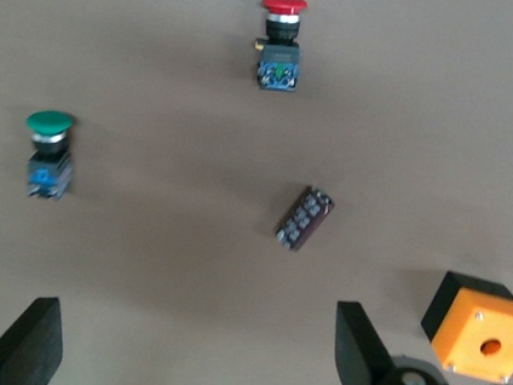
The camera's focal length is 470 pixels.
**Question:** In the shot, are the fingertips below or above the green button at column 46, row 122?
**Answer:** below

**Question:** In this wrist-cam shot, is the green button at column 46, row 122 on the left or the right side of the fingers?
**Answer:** left

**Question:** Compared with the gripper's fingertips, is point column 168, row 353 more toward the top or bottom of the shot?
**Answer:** bottom

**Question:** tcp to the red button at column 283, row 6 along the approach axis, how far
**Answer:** 24.4 centimetres

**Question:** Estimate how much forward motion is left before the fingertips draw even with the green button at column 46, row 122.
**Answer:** 26.7 centimetres

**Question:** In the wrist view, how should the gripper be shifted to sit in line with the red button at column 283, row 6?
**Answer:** 5.4 centimetres right, then 14.5 centimetres up

